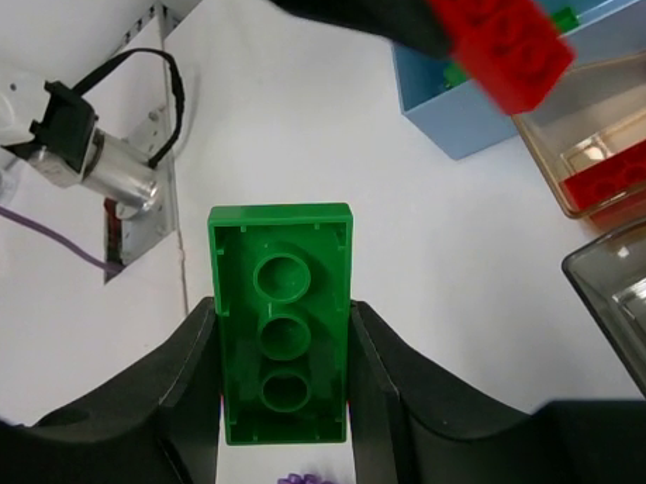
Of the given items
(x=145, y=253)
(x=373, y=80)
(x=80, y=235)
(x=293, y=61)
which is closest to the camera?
(x=373, y=80)

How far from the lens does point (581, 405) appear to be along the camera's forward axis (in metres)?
0.037

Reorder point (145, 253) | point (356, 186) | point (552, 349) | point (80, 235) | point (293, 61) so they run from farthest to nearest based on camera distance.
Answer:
point (80, 235) > point (145, 253) > point (293, 61) > point (356, 186) > point (552, 349)

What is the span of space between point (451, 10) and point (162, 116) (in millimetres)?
528

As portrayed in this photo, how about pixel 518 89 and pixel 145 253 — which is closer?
pixel 518 89

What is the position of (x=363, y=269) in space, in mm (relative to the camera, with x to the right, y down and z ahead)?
(30, 20, 415)

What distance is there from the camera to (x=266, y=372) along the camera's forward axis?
13.4 cm

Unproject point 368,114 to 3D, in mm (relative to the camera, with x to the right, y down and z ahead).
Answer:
(37, -107, 467)

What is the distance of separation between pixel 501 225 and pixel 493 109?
0.074 meters

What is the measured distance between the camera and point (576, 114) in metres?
0.334

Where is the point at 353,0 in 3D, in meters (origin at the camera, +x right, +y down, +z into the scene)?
(0.013, -0.101, 0.230)

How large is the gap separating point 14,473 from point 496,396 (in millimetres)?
320

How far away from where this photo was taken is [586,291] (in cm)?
25.6

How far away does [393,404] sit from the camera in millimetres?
82

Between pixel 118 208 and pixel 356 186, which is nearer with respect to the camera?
pixel 356 186

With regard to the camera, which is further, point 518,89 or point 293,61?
point 293,61

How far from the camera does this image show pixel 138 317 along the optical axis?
56.9 cm

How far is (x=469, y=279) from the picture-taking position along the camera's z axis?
0.361 metres

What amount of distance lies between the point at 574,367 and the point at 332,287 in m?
0.228

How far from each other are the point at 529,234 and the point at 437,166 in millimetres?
90

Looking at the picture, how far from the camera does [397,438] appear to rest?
0.077 m

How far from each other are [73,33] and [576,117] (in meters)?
0.786

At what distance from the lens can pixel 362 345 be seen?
4.44 inches
